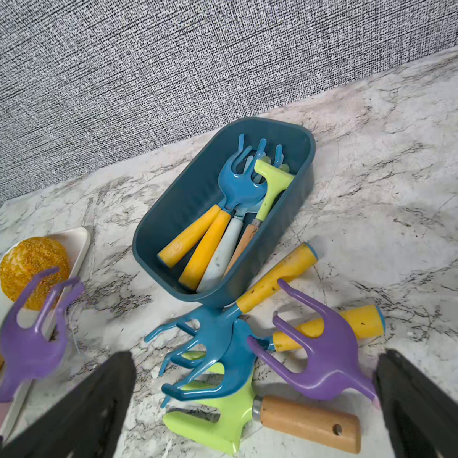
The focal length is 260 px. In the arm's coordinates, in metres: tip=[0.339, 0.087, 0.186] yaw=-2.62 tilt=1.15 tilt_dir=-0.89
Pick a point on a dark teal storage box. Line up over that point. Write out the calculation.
Dark teal storage box: at (194, 193)
Where the gripper would land: (319, 406)
Gap right in the picture ~ -0.143 m
Gap up in the picture ~ 0.243 m
Picture right, in the arm's axes = (cos(yaw), sin(yaw)) = (cos(-2.62), sin(-2.62)) = (-0.867, -0.498)
Picture up, in the arm's axes = (-sin(yaw), cos(yaw)) = (0.498, -0.867)
Move = gap right * picture right + gap up * picture up = -0.143 * (-0.867, -0.498) + 0.243 * (0.498, -0.867) = (0.245, -0.139) m
Target = tip + move = (0.339, 0.087) + (0.245, -0.139) = (0.584, -0.052) m
Length of the move = sqrt(0.245**2 + (-0.139)**2) = 0.282 m
Lined up before moving (within 0.02 m)? 0.282 >= 0.02, so no
